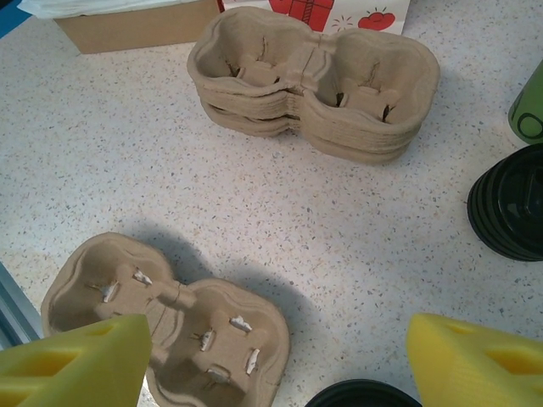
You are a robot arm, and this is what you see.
Is the paper bag at [327, 16] sitting left or right of the cardboard box at [180, 23] in the photo? -> right
Where the cardboard box at [180, 23] is the reference, is the black lid at [351, 393] right or left of it in the photo? -> right
In this wrist-camera image, is the black lid at [351, 393] closer to the camera than the paper bag at [327, 16] or farther from it? -> closer
Which way does the black lid at [351, 393] need to move relative to the camera to reach the cardboard box at [180, 23], farther or closer? -> farther
With the black lid at [351, 393] as the fixed target, is the paper bag at [327, 16] moved down or up in the image? -> down
